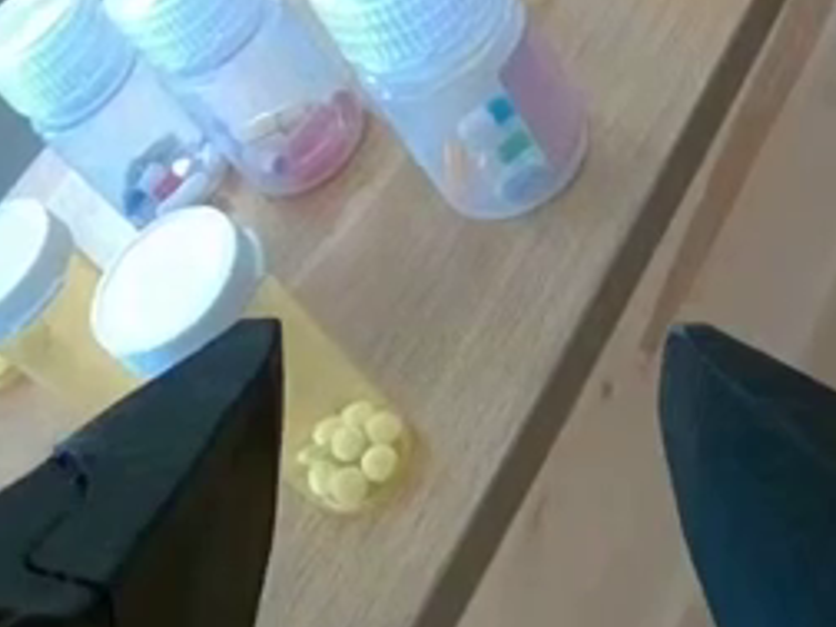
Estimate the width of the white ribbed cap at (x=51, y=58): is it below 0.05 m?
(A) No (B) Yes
(B)
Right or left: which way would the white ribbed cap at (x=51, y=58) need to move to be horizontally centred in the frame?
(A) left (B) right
(B)
